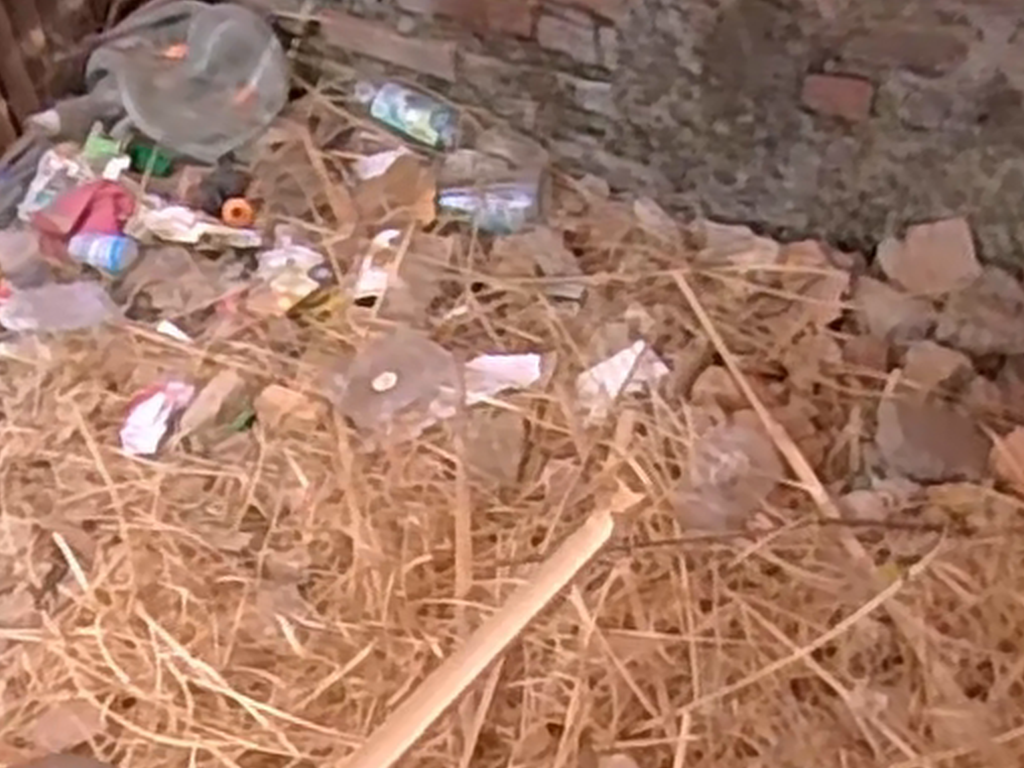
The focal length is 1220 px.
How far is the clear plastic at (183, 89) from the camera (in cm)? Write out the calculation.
Edge pixels: (126, 118), (284, 49)
True size: about 21.8 cm
Apparent size = sqrt((284 - 126)^2 + (118 - 49)^2) = 172 px
Distance = focal length * true size / apparent size = 1220 * 21.8 / 172 = 154.6 cm
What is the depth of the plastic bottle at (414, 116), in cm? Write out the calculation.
Edge pixels: (353, 94), (461, 130)
True size: about 13.9 cm
Apparent size = sqrt((461 - 353)^2 + (130 - 94)^2) = 114 px
Distance = focal length * true size / apparent size = 1220 * 13.9 / 114 = 148.8 cm
